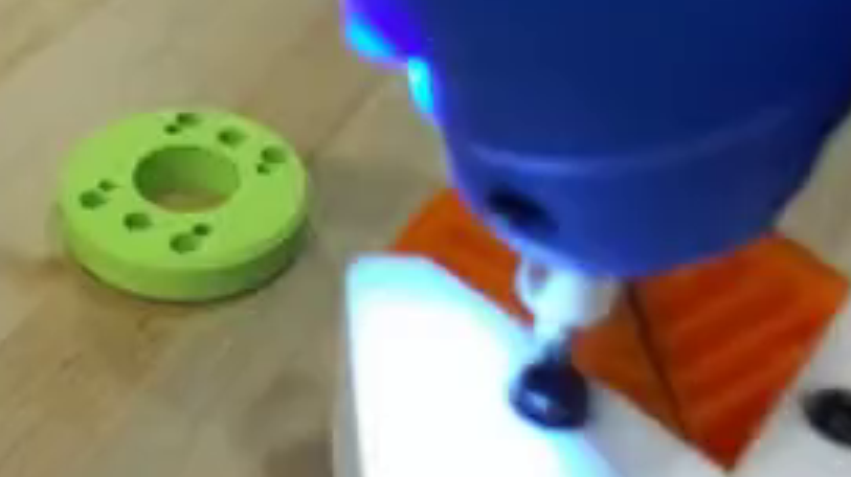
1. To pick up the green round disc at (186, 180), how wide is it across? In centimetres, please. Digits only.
8.6
